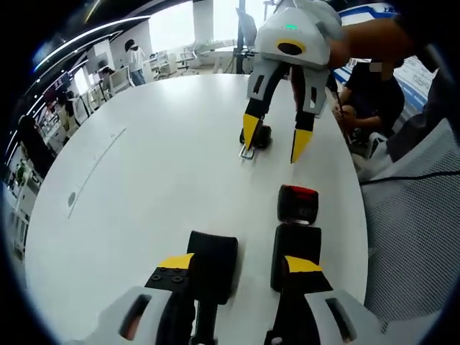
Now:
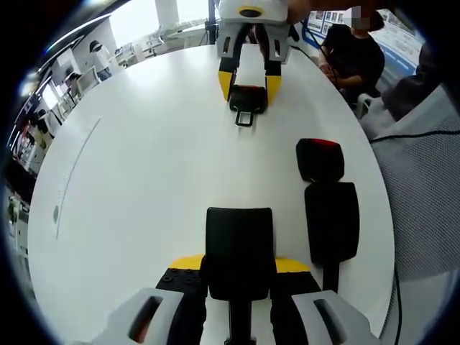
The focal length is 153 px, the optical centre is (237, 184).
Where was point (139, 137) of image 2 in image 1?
[158, 154]
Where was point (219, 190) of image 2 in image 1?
[209, 213]
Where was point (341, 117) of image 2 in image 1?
[338, 165]
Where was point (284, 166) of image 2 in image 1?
[266, 205]
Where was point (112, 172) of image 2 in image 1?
[130, 176]
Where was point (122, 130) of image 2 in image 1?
[145, 143]
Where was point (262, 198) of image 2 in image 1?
[240, 228]
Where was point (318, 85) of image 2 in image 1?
[326, 130]
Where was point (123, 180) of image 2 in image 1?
[138, 186]
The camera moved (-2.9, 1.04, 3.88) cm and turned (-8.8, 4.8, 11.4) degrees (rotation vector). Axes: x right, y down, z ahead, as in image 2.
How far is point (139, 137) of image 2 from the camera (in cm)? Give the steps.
Same point in image 1: (158, 154)
Lens distortion: too large to triangulate
Depth by eye ≈ 18.3 cm
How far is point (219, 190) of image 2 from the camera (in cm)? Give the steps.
Same point in image 1: (209, 213)
Lens distortion: small
Corrected for the turn = (209, 213) rotated by (8.8, -4.8, -11.4) degrees = (200, 196)
Shift in x = 200 - 219 = -19 px
Pixels from centre = 200 - 237 = -37 px
Depth = (focal length * move right - pixels from centre * move ahead) / shift = (153 * (-2.9) - (-37) * 3.88) / (-19) = (-443.7 - (-143.56)) / (-19) = -300.14 / (-19) = 15.8 cm
